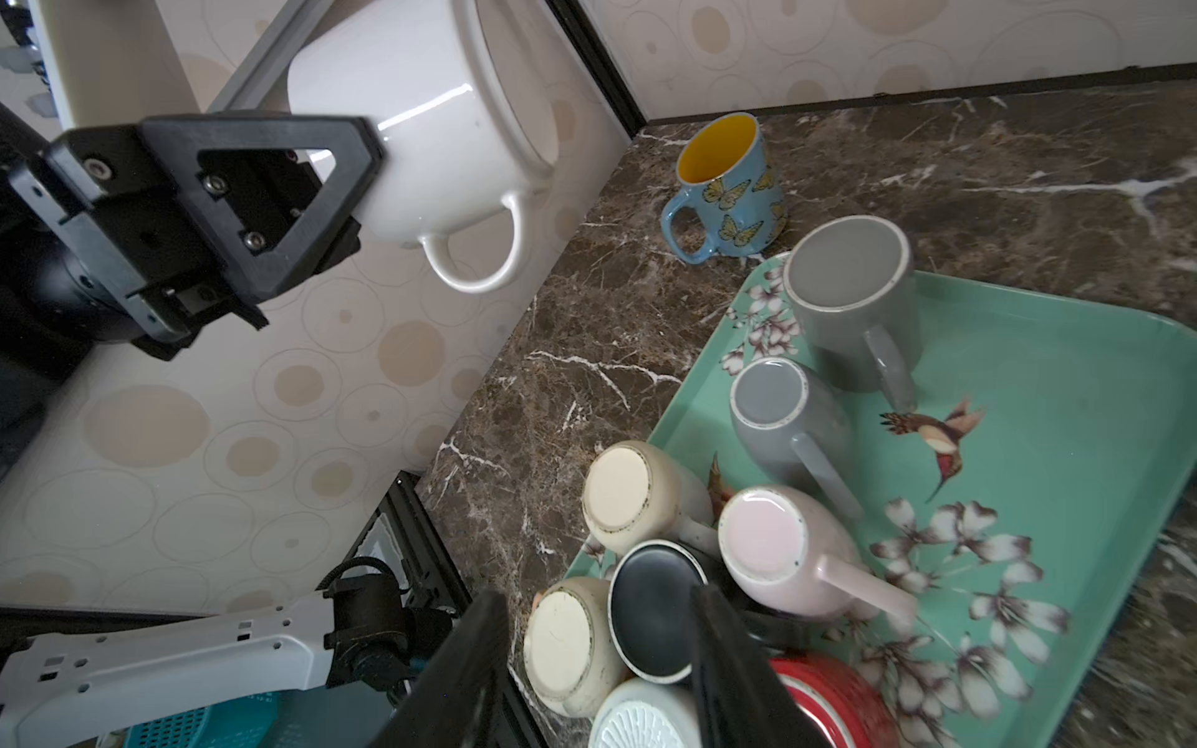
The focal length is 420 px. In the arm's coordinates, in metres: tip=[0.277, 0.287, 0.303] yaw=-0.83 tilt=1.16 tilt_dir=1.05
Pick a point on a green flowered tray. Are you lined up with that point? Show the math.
Green flowered tray: pixel (1037, 421)
Where the gripper would land if it went straight down: (826, 656)
Offset right in the picture ≈ 0.158 m
Offset up in the picture ≈ 0.124 m
Picture right, in the arm's axes = (cos(yaw), sin(yaw)) = (cos(-0.83), sin(-0.83)) = (0.675, -0.738)
Picture up, in the arm's axes = (-sin(yaw), cos(yaw)) = (0.738, 0.675)
Move = offset right × picture right + offset up × picture up = 0.158 × (0.675, -0.738) + 0.124 × (0.738, 0.675) = (0.198, -0.033) m
Target = tip + move = (0.277, 0.287) + (0.198, -0.033) = (0.475, 0.254) m
Length of the move = √(0.198² + (-0.033)²) = 0.201 m
Lined up (within 0.02 m)? 0.201 ≥ 0.02, so no
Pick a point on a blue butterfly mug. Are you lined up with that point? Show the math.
Blue butterfly mug: pixel (725, 194)
Where the gripper would land if it went straight down: (826, 656)
Offset right in the picture ≈ 0.018 m, after correcting for the viewing angle (in raw pixels, the point is left of the landing spot)
Offset up in the picture ≈ 0.356 m
Picture right, in the arm's axes = (cos(yaw), sin(yaw)) = (cos(-0.83), sin(-0.83)) = (0.675, -0.738)
Picture up, in the arm's axes = (-sin(yaw), cos(yaw)) = (0.738, 0.675)
Move = offset right × picture right + offset up × picture up = 0.018 × (0.675, -0.738) + 0.356 × (0.738, 0.675) = (0.275, 0.227) m
Target = tip + move = (0.277, 0.287) + (0.275, 0.227) = (0.552, 0.514) m
Length of the move = √(0.275² + 0.227²) = 0.357 m
Lined up (within 0.02 m)? 0.357 ≥ 0.02, so no
